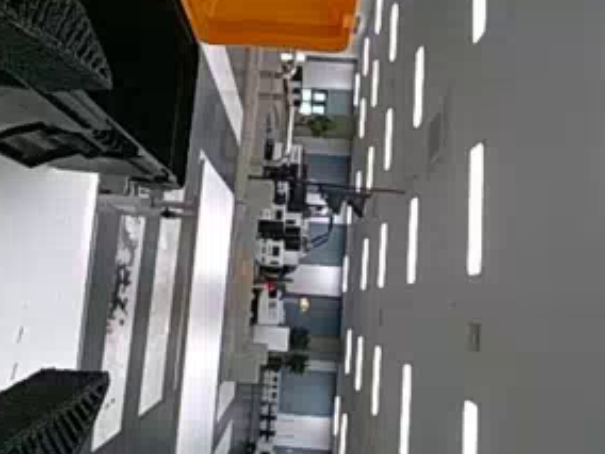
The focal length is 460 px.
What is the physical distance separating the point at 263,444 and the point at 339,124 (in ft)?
28.475

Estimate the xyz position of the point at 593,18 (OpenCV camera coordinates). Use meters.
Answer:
(1.807, -1.302, 2.924)

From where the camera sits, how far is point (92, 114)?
0.292 m

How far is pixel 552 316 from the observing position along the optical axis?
3078mm

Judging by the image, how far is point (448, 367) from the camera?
4986mm

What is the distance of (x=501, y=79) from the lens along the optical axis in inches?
167.85

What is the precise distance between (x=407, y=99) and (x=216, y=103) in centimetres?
445.3

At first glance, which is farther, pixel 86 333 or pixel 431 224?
pixel 431 224

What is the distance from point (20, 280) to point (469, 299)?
4585 millimetres

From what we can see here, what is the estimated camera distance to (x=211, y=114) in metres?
4.815

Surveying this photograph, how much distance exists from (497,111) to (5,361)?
4.512 metres

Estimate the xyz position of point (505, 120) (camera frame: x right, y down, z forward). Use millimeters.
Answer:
(1771, -932, 4088)

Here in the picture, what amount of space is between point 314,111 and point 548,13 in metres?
8.797

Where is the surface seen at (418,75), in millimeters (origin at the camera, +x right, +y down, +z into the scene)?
(1778, -2331, 7172)

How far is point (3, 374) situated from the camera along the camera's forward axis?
445 mm

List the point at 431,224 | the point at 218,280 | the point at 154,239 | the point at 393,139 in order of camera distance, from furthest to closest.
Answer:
the point at 393,139 > the point at 431,224 > the point at 154,239 > the point at 218,280

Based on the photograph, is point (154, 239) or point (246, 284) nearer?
point (154, 239)

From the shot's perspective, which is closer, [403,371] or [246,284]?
[403,371]

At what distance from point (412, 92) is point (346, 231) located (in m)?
5.431

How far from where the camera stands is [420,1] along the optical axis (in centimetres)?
778.5

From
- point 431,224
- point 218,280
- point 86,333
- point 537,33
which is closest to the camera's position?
point 218,280

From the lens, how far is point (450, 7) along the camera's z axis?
19.680 ft

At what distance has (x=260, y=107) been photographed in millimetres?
7637
